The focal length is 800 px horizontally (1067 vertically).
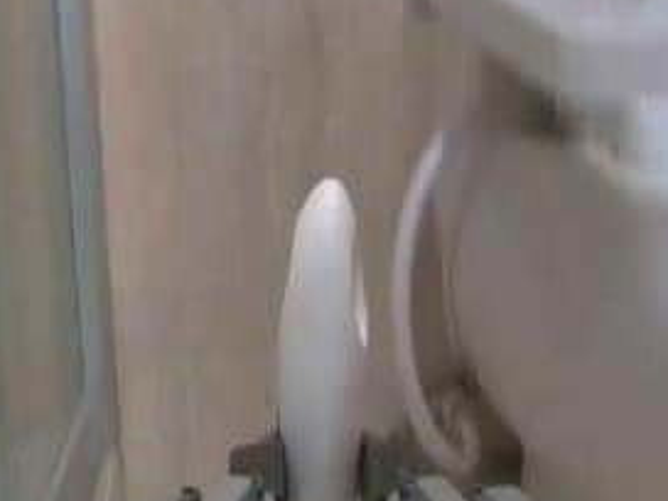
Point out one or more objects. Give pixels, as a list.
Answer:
- brush (322, 354)

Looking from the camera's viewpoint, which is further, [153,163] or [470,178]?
[153,163]

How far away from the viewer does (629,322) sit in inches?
19.00

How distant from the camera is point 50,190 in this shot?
71.1 centimetres

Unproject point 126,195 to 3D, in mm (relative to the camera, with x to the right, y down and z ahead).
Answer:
(-213, -42, 798)

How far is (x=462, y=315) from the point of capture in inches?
27.95

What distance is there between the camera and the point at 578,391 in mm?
548

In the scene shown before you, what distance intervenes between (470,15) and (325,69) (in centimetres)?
31.5

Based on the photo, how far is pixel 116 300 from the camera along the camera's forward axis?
31.29 inches

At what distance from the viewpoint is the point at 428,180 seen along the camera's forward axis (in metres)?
0.618

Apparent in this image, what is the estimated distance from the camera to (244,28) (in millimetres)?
805

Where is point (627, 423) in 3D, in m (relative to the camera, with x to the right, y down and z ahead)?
(0.177, 0.079, 0.501)

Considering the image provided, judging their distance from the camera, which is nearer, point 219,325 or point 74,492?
point 74,492

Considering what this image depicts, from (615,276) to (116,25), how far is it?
527mm

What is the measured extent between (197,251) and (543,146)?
37.4 centimetres

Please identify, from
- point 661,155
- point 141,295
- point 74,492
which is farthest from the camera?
point 141,295

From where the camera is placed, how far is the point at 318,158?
0.811m

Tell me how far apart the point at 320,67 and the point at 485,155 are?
0.236 metres
